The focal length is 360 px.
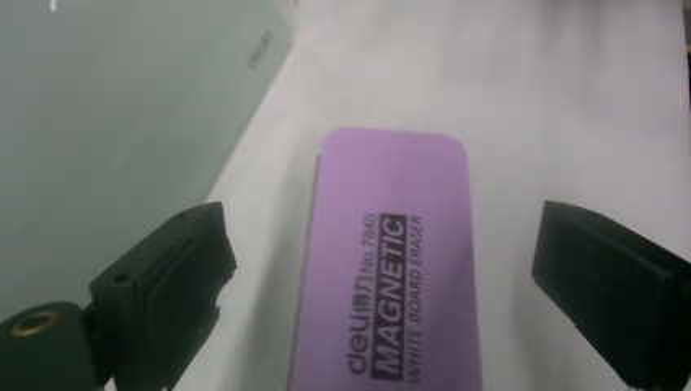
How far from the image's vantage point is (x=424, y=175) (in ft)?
0.39

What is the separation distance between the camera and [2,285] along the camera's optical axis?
0.09 m

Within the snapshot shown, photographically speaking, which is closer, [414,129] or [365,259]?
[365,259]

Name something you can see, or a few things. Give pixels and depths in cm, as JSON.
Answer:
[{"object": "purple whiteboard eraser", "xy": [391, 261], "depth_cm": 10.5}]

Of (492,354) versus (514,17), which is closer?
(492,354)

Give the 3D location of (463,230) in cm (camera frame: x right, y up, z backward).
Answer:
(3.7, -1.1, -11.0)

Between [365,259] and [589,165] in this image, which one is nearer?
[365,259]

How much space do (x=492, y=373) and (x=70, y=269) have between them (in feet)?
0.45

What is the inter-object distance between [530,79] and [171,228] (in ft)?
0.57

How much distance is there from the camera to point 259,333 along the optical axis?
12.2cm

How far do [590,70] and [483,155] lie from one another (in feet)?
0.27

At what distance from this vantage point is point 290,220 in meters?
0.14

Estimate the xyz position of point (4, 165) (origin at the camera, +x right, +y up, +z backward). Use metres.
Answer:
(-0.082, 0.007, -0.084)

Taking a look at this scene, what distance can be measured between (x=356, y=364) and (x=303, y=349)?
0.56 inches

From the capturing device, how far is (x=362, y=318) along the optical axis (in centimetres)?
9.8

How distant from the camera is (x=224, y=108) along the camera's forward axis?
0.469ft

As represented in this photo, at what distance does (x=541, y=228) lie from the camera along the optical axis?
90 mm

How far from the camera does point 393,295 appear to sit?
0.10 m
